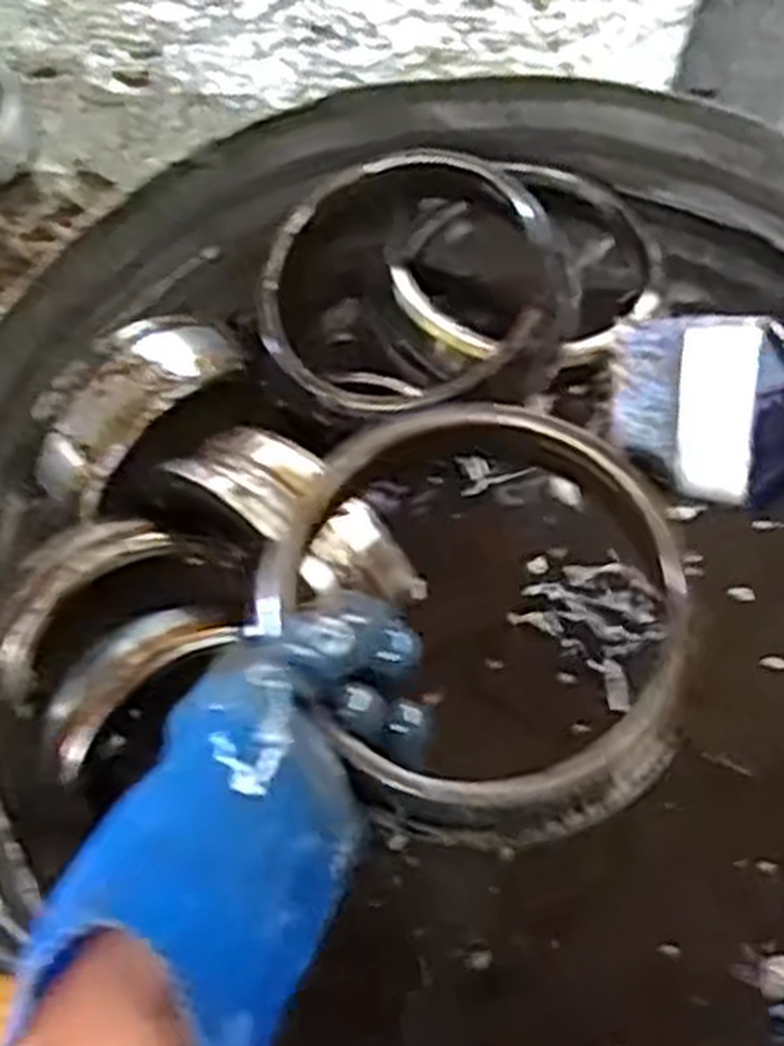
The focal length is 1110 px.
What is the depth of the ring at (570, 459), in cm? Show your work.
Edge pixels: (254, 612), (696, 612)
True span ≈ 17.5 cm
Span in the image = 696 - 254 = 442 px
Depth = focal length · true span / span in the image = 1110 · 17.5 / 442 = 43.9 cm
